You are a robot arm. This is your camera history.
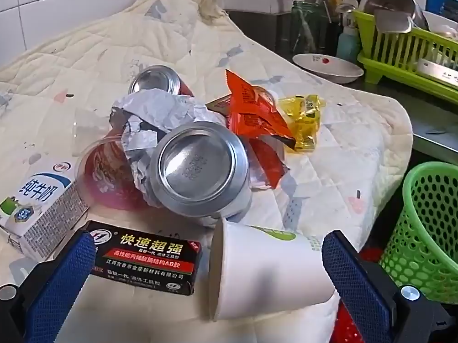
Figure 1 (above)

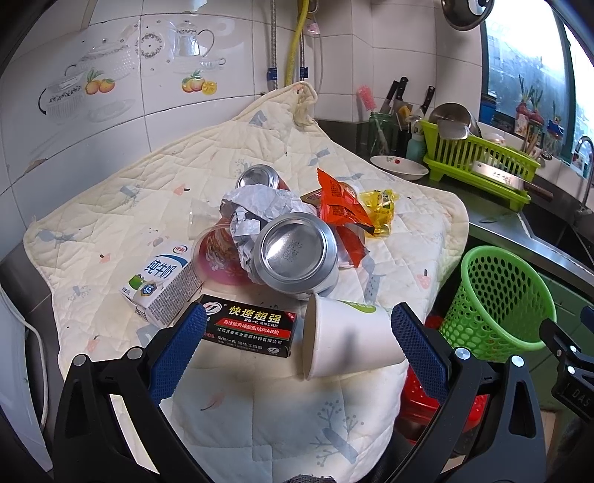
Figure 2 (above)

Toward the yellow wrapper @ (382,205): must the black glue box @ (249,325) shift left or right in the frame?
right
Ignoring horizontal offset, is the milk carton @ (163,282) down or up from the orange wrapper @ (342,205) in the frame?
down
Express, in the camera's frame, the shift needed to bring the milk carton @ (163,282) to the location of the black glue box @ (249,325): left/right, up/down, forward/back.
3.9 in right, 1.4 in down and 0.4 in back
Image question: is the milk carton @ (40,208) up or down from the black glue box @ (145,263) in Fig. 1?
up
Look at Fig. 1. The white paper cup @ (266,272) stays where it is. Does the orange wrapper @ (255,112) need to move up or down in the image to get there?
down
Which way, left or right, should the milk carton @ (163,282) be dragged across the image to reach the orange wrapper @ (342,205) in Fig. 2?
right
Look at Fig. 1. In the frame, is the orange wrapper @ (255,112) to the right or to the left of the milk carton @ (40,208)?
right
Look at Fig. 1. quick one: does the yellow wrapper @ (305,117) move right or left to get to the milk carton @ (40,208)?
left
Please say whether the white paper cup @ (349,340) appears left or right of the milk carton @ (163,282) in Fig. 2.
right
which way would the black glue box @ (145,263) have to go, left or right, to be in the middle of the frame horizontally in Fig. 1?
right
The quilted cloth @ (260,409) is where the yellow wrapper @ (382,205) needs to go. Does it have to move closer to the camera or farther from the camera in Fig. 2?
closer
